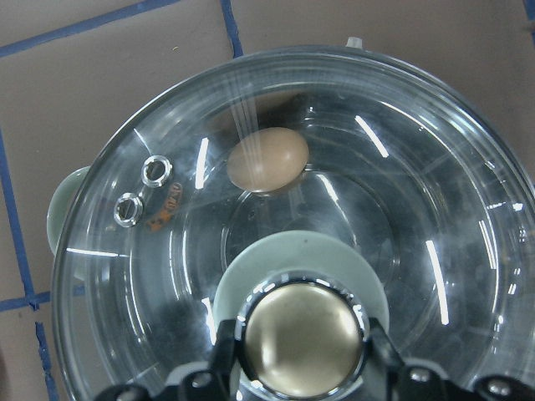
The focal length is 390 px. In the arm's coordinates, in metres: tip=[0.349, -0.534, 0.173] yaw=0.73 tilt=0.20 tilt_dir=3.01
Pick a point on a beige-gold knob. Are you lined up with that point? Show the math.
Beige-gold knob: at (303, 340)
Where the gripper would land: (298, 343)
Gap right in the image ≈ 0.004 m
Gap up in the image ≈ 0.007 m
Image right, in the arm's axes = (cos(yaw), sin(yaw)) = (cos(0.73), sin(0.73)) = (0.745, 0.667)
Image up, in the arm's axes = (-sin(yaw), cos(yaw)) = (-0.667, 0.745)
Move = gap right · image right + gap up · image up = 0.004 · (0.745, 0.667) + 0.007 · (-0.667, 0.745) = (-0.002, 0.008) m
New position = tip + move = (0.349, -0.534) + (-0.002, 0.008) = (0.347, -0.526) m
Distance to move = √((-0.002)² + 0.008²) = 0.008 m
Lined up (within 0.02 m)? 0.008 < 0.02, so yes
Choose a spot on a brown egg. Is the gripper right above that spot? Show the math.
Brown egg: at (270, 158)
Where the gripper would land: (298, 343)
Gap right in the image ≈ -0.022 m
Gap up in the image ≈ 0.094 m
Image right, in the arm's axes = (cos(yaw), sin(yaw)) = (cos(0.73), sin(0.73)) = (0.745, 0.667)
Image up, in the arm's axes = (-sin(yaw), cos(yaw)) = (-0.667, 0.745)
Move = gap right · image right + gap up · image up = -0.022 · (0.745, 0.667) + 0.094 · (-0.667, 0.745) = (-0.079, 0.055) m
New position = tip + move = (0.349, -0.534) + (-0.079, 0.055) = (0.270, -0.479) m
Distance to move = √((-0.079)² + 0.055²) = 0.096 m
Lined up (within 0.02 m)? 0.096 ≥ 0.02, so no
